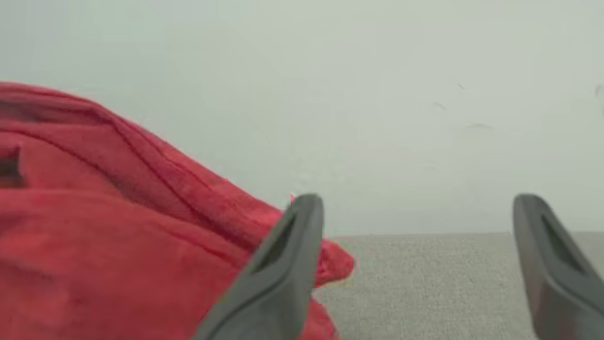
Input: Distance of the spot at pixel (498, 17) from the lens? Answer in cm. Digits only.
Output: 52.2
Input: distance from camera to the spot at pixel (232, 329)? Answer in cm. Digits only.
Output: 8.0
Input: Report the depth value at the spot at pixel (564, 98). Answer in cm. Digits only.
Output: 53.7
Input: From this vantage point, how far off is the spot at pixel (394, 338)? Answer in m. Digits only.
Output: 0.315
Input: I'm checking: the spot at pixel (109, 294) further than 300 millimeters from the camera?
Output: No
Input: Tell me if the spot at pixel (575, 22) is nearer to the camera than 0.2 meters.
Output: No
